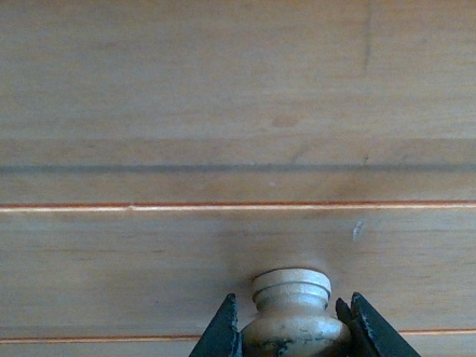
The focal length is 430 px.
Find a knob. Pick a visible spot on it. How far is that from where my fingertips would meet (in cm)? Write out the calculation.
Where the fingertips would meet: pixel (282, 305), depth: about 10.0 cm
Knob: pixel (295, 330), depth: about 8.4 cm
Ahead = object depth - fingertip depth = 8.4 - 10.0 = -1.6 cm
Right of the fingertips: about 0.1 cm
Down from the fingertips: about 0.1 cm
Straight-line distance = sqrt(ahead^2 + right^2 + down^2) = sqrt((-1.6)^2 + 0.1^2 + 0.1^2) = 1.6 cm
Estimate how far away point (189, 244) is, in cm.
8.3
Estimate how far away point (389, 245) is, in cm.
8.6
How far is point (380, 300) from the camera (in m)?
0.107
